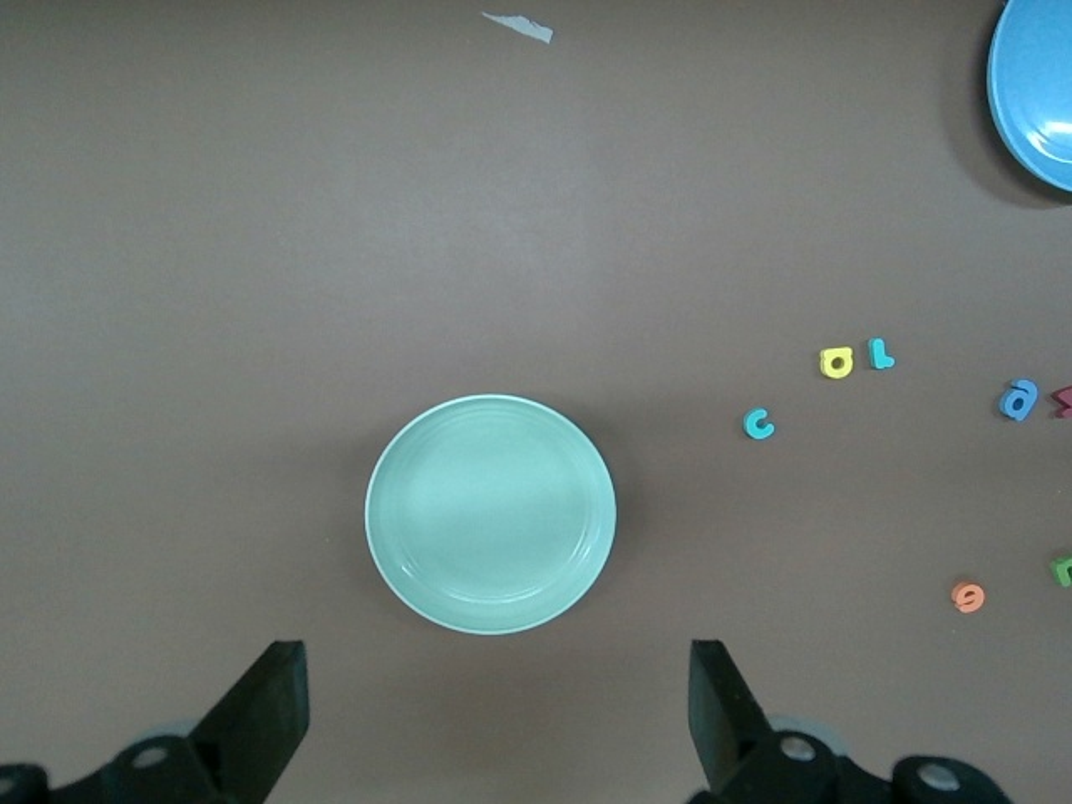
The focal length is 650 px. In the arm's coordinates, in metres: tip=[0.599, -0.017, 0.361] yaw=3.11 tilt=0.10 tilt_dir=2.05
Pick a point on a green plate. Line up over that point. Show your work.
Green plate: pixel (489, 503)
Where the gripper would land: (505, 409)
Error right in the picture ≈ -0.015 m
Error up in the picture ≈ -0.078 m
Picture right, in the arm's axes = (cos(yaw), sin(yaw)) = (cos(3.11), sin(3.11)) = (-1.000, 0.032)
Picture up, in the arm's axes = (-sin(yaw), cos(yaw)) = (-0.032, -1.000)
Move = error right × picture right + error up × picture up = -0.015 × (-1.000, 0.032) + (-0.078) × (-0.032, -1.000) = (0.017, 0.078) m
New position = tip + move = (0.599, -0.017) + (0.017, 0.078) = (0.616, 0.061) m
Length of the move = √(0.017² + 0.078²) = 0.080 m
Lined up to begin with (within 0.02 m)? 0.080 ≥ 0.02, so no
